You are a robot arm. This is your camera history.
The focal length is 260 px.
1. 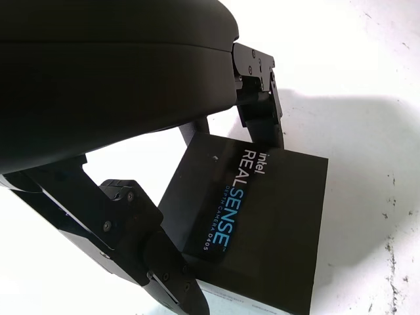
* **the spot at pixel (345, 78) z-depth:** 27 cm
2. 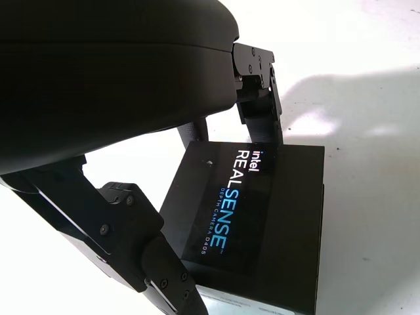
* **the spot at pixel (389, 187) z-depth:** 20 cm
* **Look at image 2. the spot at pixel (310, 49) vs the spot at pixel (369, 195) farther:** the spot at pixel (310, 49)
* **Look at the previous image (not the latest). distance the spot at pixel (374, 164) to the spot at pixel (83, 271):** 25 cm
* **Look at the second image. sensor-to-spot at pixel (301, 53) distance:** 27 cm
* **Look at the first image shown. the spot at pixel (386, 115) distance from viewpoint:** 24 cm
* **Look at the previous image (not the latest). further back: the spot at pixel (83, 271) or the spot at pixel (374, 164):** the spot at pixel (374, 164)
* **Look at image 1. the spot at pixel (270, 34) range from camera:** 29 cm
